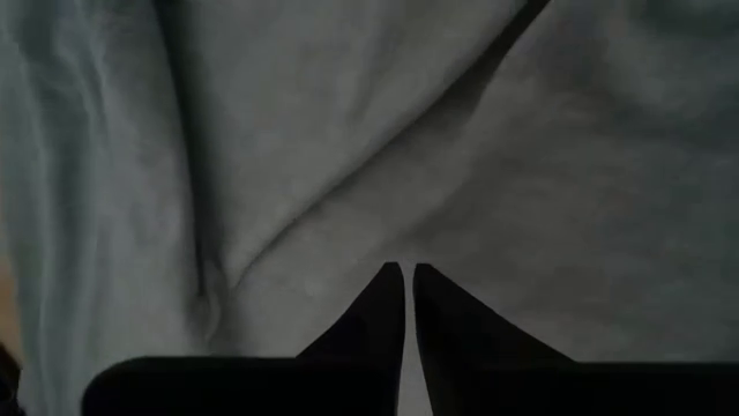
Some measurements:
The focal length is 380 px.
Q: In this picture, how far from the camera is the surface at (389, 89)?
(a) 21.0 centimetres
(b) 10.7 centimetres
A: (b)
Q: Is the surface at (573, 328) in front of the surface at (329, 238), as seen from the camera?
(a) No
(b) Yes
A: (b)
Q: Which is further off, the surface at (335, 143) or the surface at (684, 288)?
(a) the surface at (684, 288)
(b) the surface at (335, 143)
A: (b)
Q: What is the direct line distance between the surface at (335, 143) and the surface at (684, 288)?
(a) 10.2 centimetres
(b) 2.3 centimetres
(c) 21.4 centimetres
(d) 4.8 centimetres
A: (a)
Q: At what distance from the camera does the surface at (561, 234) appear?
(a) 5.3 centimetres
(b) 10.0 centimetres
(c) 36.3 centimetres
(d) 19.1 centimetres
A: (b)
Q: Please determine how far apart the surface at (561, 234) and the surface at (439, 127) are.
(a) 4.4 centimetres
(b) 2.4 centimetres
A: (a)
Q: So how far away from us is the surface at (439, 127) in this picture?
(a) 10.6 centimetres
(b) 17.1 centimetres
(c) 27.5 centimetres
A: (a)
